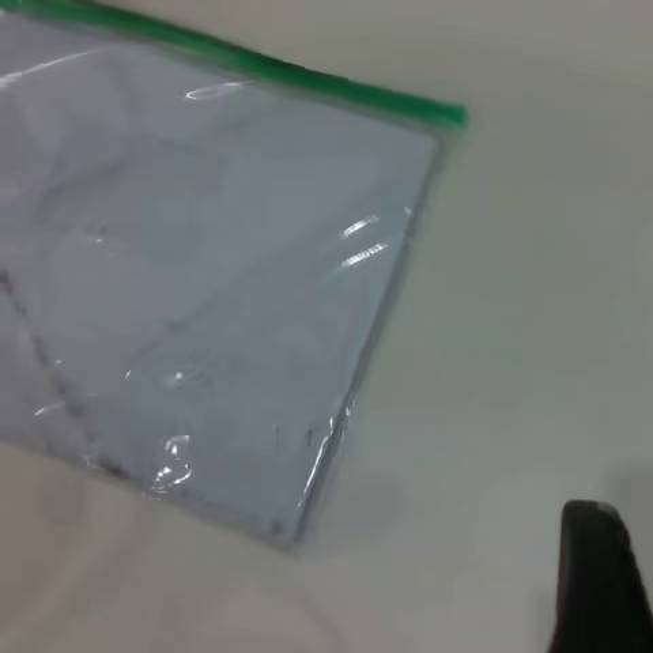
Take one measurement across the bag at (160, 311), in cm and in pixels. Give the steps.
Real size: about 23.6 cm
Edges: (114, 475), (236, 48)
Size in pixels = sqrt((236 - 114)^2 + (475 - 48)^2) = 444 px
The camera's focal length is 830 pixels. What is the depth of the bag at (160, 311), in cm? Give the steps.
Distance from the camera = focal length * real size / size in pixels = 830 * 23.6 / 444 = 44.1 cm
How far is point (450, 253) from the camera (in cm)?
41.6
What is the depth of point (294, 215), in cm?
43.2
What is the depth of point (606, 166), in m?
0.414
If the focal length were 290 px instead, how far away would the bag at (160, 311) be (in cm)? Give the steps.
Distance from the camera = focal length * real size / size in pixels = 290 * 23.6 / 444 = 15.4 cm
